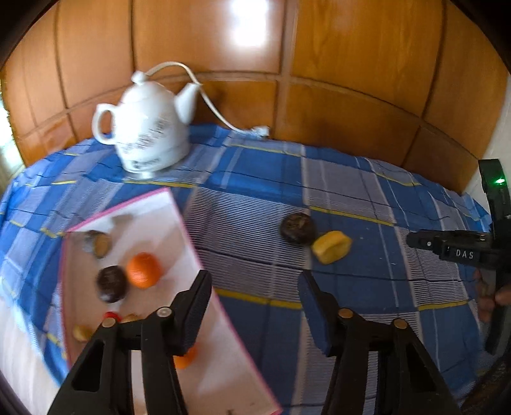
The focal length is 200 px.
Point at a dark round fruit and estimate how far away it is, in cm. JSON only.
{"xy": [297, 226], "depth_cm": 23.7}
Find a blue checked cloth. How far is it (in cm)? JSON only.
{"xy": [236, 185], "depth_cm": 30.9}
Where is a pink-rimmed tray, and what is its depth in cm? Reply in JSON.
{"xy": [222, 382], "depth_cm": 13.3}
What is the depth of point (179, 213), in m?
0.268
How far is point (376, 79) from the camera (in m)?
0.287
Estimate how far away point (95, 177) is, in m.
0.315
